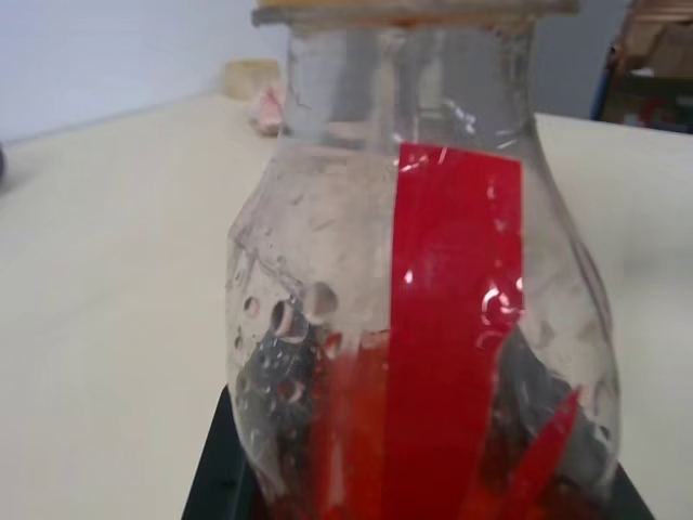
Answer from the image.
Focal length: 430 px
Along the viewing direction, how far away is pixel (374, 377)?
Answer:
6.8 centimeters.
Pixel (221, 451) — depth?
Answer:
6.8 centimeters.
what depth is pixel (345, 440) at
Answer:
5.5 centimeters.
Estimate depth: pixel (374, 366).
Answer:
7.2 centimeters.
